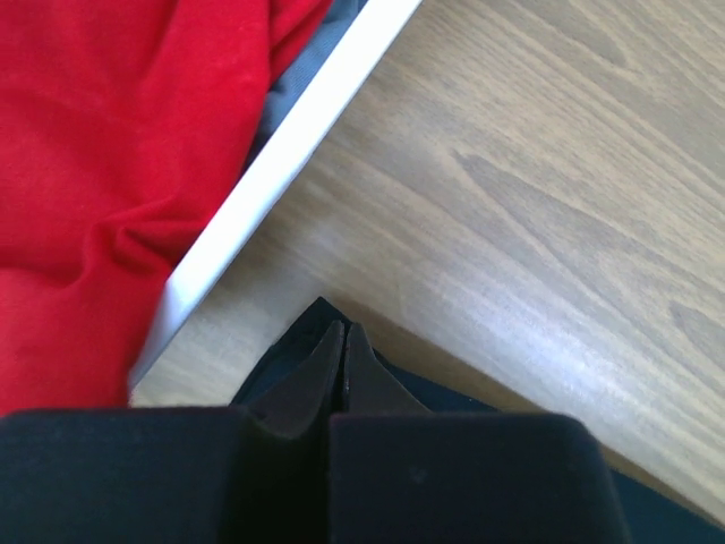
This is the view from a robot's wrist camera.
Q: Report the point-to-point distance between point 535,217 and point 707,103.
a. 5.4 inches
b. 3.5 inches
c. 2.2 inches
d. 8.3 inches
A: b
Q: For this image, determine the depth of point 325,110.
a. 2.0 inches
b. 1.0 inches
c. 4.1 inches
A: c
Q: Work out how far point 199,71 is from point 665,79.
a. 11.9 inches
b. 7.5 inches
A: b
